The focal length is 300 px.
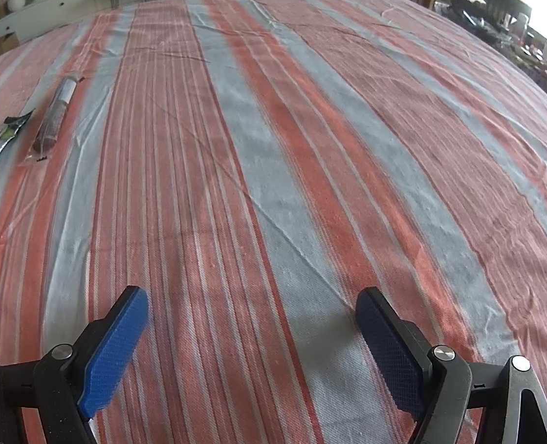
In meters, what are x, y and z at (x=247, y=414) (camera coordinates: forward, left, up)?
(0.094, 0.008, -0.071)

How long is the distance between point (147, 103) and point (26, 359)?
0.620 ft

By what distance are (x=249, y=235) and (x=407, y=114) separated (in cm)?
15.9

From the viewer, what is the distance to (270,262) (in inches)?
5.19

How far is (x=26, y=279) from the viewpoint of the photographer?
11.5 centimetres

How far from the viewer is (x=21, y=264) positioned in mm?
119

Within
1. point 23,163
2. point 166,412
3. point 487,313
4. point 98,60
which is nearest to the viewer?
point 166,412

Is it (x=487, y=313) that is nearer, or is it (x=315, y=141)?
(x=487, y=313)

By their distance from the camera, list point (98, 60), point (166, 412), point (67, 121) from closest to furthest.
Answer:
point (166, 412), point (67, 121), point (98, 60)

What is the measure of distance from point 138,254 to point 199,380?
2.53 inches

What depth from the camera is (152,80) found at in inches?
8.72

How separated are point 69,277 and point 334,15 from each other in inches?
17.03

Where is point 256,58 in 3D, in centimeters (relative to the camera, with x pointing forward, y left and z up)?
(24.5, 1.3, 14.7)

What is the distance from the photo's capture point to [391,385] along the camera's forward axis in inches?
3.17

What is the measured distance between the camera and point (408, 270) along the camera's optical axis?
13.1 cm

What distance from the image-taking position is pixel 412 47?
29.9cm

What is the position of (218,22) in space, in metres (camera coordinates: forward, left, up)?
(0.307, 0.063, 0.244)

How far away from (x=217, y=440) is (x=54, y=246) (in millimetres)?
122

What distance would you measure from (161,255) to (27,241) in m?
0.09

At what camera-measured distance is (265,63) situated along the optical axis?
0.783ft

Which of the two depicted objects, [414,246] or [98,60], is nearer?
[414,246]

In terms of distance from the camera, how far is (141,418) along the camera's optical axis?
0.09m

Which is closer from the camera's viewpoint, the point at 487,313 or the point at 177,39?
the point at 487,313
